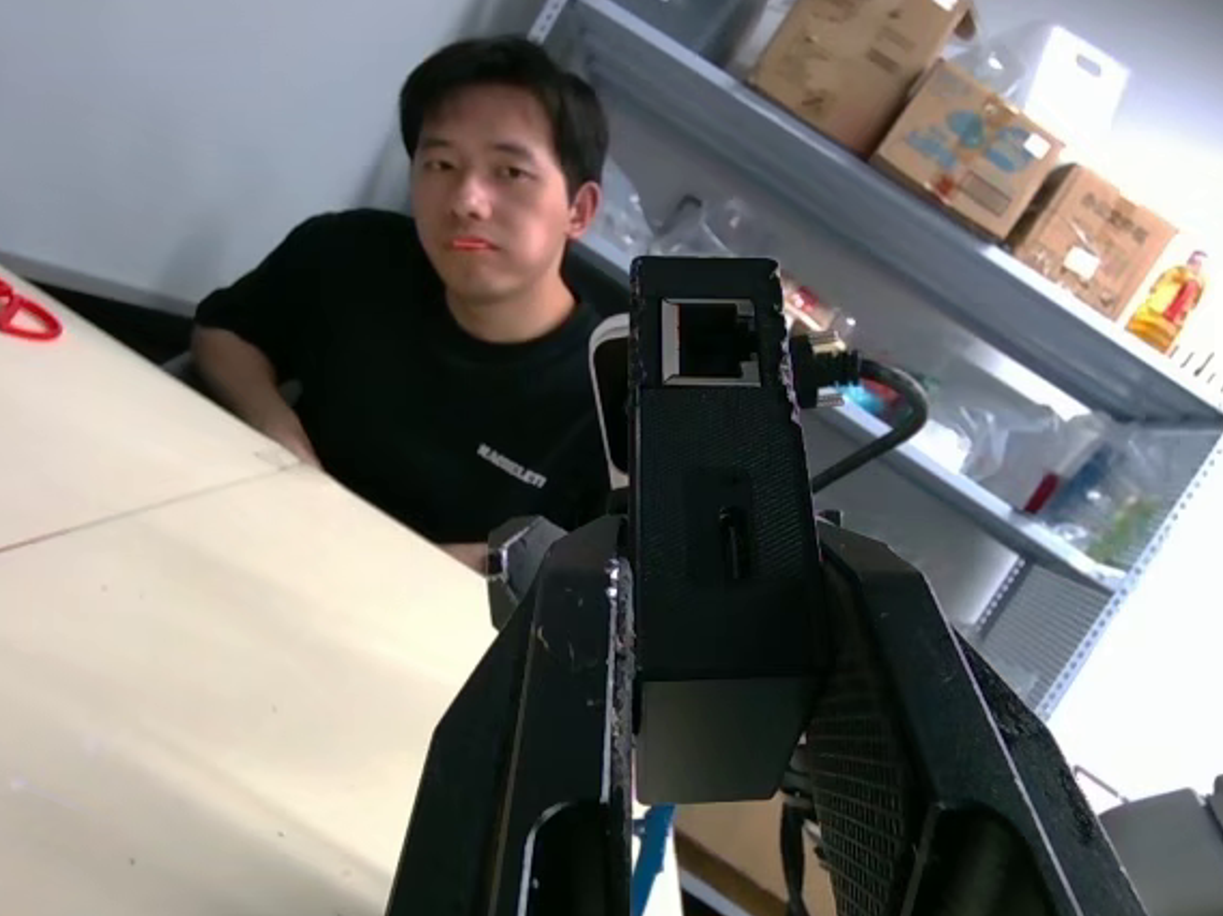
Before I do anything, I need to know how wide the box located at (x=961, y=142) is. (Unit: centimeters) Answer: 26
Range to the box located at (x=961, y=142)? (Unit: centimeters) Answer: 139
